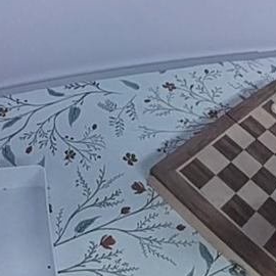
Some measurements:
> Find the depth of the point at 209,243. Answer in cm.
35.4 cm
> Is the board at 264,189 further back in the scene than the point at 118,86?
No
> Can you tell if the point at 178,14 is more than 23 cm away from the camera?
Yes
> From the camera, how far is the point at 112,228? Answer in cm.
35.1 cm
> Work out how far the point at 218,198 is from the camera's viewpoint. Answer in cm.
36.4 cm
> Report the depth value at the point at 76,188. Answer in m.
0.373 m
